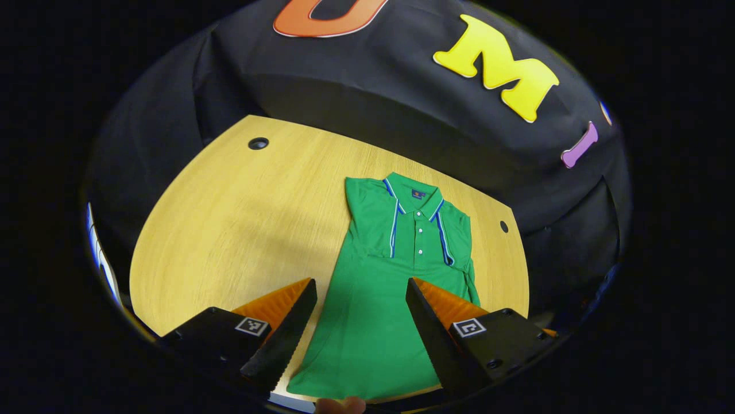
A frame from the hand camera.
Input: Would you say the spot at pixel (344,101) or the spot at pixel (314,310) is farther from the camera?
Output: the spot at pixel (344,101)
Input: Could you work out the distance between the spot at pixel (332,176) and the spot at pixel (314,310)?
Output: approximately 30.2 cm
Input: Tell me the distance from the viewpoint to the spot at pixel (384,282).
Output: approximately 28.4 cm
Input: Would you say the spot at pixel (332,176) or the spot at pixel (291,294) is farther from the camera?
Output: the spot at pixel (332,176)
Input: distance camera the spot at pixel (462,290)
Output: approximately 31.4 cm
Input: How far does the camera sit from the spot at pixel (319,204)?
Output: approximately 33.7 cm
